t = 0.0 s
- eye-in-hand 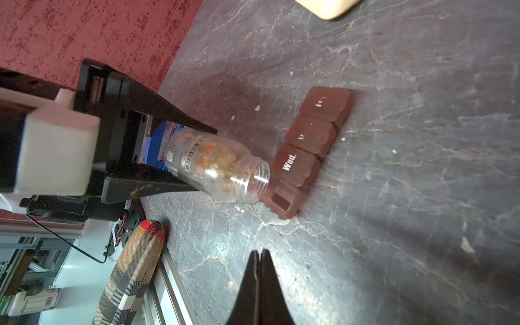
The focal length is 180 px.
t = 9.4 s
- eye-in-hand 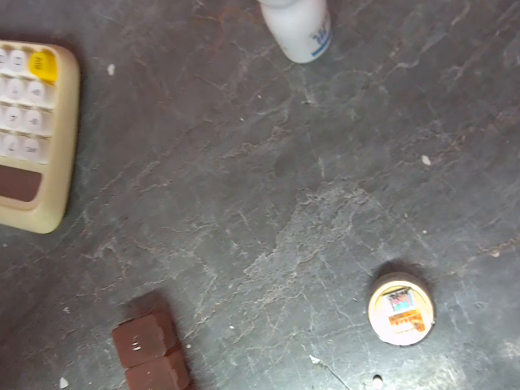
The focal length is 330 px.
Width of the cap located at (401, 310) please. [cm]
3.8
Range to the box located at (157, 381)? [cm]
22.7
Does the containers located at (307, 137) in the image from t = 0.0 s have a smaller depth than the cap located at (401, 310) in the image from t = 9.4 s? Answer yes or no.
yes
